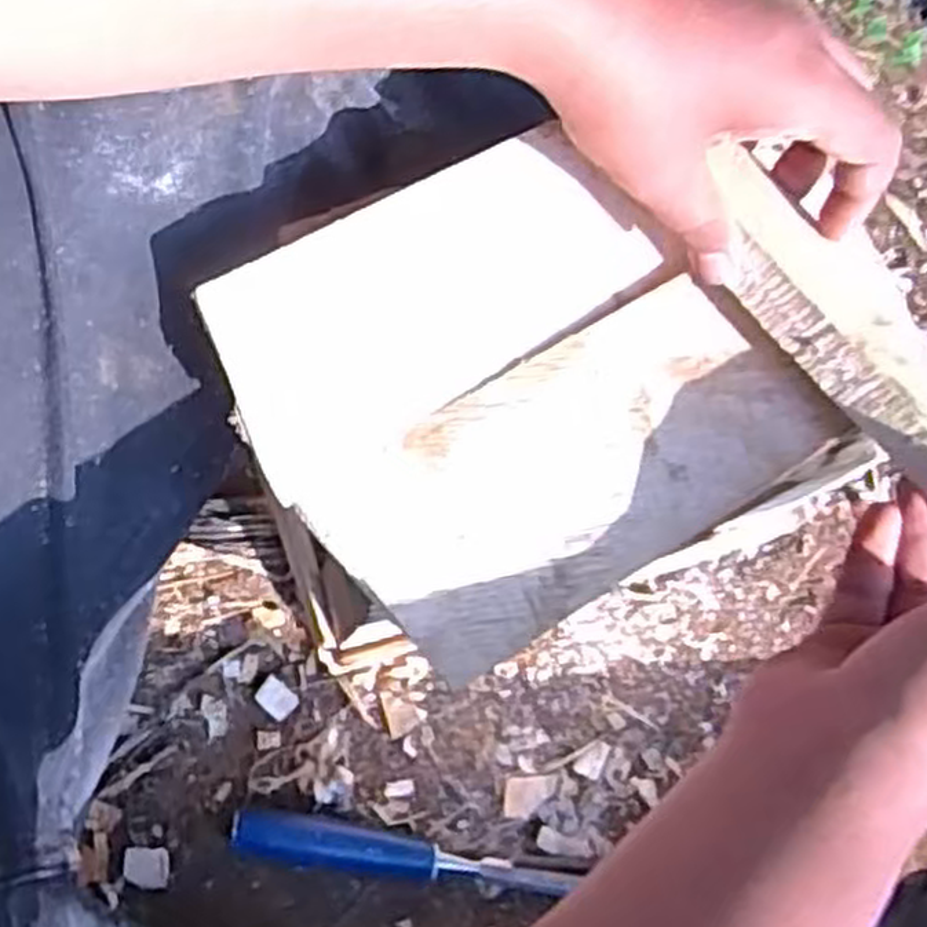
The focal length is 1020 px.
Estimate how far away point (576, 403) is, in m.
0.390
